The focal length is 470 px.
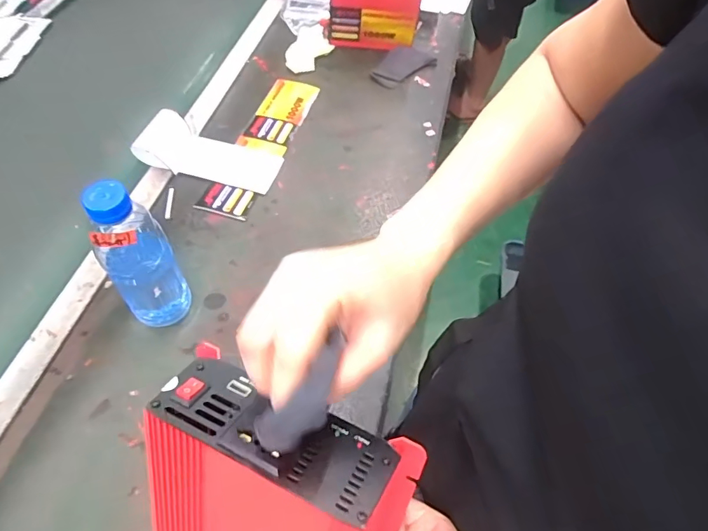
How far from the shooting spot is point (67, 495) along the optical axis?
0.474 m

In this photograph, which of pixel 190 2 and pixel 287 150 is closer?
pixel 287 150

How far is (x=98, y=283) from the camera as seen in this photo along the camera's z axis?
0.601m

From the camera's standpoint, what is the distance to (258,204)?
0.696 meters

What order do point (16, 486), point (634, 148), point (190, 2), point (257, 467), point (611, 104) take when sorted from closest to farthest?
point (634, 148)
point (611, 104)
point (257, 467)
point (16, 486)
point (190, 2)

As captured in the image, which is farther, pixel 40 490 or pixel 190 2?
pixel 190 2

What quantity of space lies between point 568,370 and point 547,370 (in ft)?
0.046

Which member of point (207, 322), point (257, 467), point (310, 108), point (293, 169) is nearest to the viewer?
point (257, 467)

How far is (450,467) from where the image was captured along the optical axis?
1.018ft

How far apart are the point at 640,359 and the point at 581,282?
0.126 ft

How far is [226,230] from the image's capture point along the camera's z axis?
2.210ft

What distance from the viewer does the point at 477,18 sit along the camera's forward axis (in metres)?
1.471

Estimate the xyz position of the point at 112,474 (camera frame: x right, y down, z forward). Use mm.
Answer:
(-251, 218, 490)

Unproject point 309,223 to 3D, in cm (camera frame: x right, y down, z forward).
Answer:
(-6.4, -6.0, 68.3)

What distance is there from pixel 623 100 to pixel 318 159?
59.6 cm

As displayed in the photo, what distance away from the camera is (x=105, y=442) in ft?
1.660

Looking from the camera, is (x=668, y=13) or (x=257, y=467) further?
(x=257, y=467)

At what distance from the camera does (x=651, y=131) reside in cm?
17.6

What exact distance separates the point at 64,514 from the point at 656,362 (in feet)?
1.772

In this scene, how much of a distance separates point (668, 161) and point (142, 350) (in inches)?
22.15

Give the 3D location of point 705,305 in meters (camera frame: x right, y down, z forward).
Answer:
(0.108, 0.012, 0.145)

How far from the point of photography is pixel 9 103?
0.795m

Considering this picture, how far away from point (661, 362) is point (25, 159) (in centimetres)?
95.5
